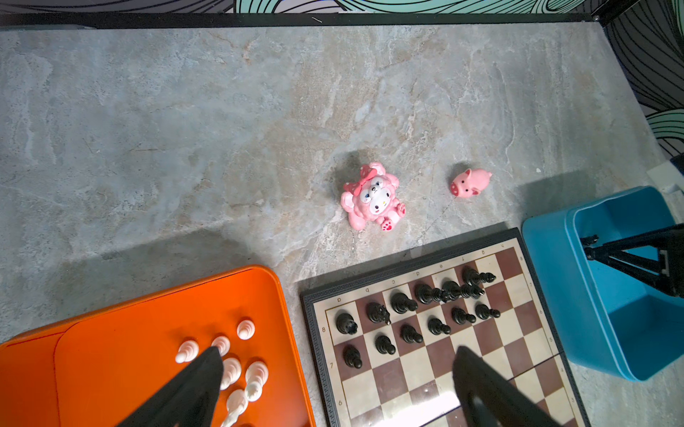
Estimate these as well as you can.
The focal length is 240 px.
farthest of pixel (183, 352) and pixel (600, 126): Pixel (600, 126).
pixel (482, 68) camera distance: 380 millimeters.
pixel (382, 258)–pixel (56, 339) distance: 294 millimeters.
camera range to pixel (298, 251): 255 millimeters.
measured depth of pixel (382, 258): 275 millimeters.
viewer distance to pixel (56, 339): 194 millimeters.
depth at pixel (439, 346): 252 millimeters.
dist pixel (298, 251) to pixel (439, 346): 176 millimeters.
